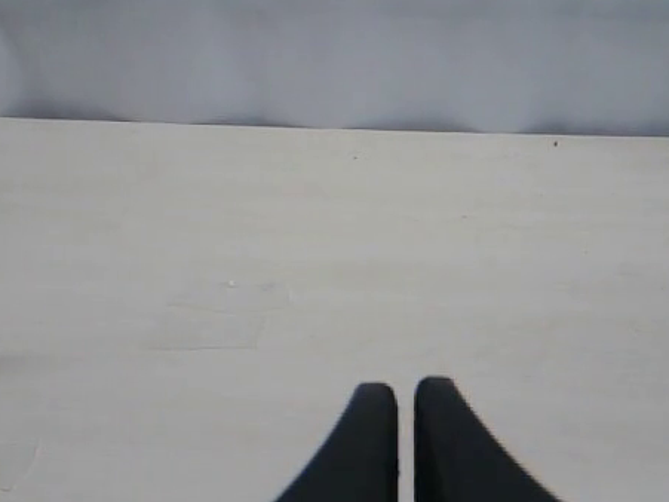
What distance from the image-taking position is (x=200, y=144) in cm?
67.5

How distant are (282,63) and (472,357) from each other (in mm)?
381

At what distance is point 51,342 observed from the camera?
43.3 centimetres

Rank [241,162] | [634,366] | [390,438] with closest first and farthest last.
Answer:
[390,438] < [634,366] < [241,162]

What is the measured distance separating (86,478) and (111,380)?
66 millimetres

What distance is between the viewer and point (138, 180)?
611mm

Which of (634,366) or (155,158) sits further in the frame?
(155,158)

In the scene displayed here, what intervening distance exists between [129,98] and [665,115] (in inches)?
20.37

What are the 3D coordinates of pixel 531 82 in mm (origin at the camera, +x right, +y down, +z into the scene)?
(186, -159, 685)

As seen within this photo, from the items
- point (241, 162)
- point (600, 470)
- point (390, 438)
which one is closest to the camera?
point (390, 438)

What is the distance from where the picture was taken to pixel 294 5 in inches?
26.04

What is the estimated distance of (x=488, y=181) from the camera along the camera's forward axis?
62.3 cm

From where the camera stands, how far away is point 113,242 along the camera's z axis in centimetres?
52.7

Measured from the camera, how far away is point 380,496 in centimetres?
7.9

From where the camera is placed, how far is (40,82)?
0.723 m

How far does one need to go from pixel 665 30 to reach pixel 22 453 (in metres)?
0.606

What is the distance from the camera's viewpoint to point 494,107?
703 mm

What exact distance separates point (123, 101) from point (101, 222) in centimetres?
21.8

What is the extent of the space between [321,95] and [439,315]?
323 mm

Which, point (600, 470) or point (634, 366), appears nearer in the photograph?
point (600, 470)

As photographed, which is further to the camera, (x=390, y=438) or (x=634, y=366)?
(x=634, y=366)

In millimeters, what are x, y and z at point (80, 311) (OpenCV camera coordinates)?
(-154, 37, 458)

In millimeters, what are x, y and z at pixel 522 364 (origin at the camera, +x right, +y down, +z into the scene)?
(110, 67, 423)
